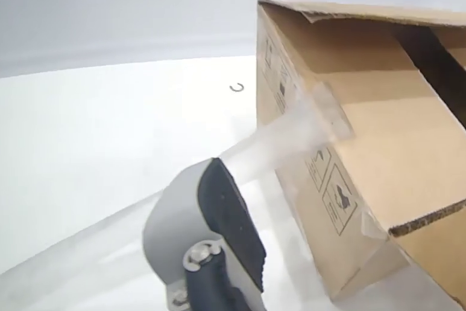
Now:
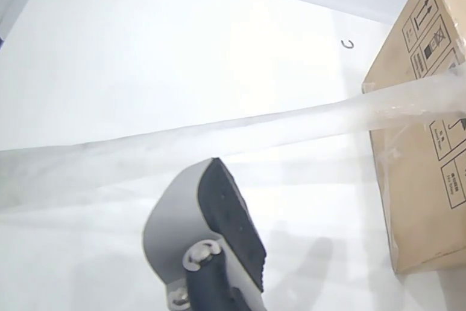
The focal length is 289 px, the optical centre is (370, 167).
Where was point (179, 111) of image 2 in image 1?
[70, 217]
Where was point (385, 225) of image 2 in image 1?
[311, 258]
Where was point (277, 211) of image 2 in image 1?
hidden
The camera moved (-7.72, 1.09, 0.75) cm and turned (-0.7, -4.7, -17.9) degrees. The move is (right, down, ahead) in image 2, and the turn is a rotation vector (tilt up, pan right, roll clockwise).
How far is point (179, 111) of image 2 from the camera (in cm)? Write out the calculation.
Same point in image 1: (70, 217)
Lens distortion: too large to triangulate
Depth ≈ 26.4 cm
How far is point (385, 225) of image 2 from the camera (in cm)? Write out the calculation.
Same point in image 1: (311, 258)
Lens distortion: small
Without the rotation = (311, 258) rotated by (0.7, 4.7, 17.9) degrees = (311, 234)
Disparity in x = 311 - 385 = -74 px
Pixels from centre = 311 - 370 = -59 px
Depth = (focal length * move right - pixels from centre * move ahead) / disparity = (289 * (-7.72) - (-59) * 0.75) / (-74) = (-2231.08 - (-44.25)) / (-74) = -2186.83 / (-74) = 29.6 cm
